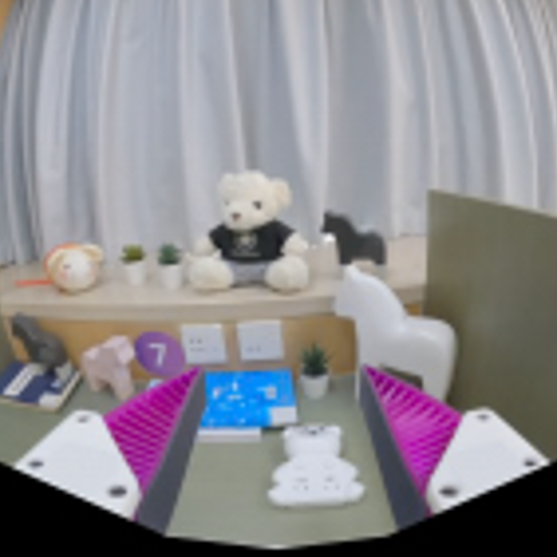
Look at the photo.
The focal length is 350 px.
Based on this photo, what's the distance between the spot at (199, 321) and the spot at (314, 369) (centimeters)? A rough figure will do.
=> 24 centimeters
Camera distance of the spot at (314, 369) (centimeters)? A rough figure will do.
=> 66 centimeters
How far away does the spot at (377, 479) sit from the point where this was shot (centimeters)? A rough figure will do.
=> 45 centimeters
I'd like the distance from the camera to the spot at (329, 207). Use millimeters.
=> 1077 millimeters
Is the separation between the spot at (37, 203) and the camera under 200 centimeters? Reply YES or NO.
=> YES
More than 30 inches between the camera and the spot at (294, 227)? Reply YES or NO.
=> YES
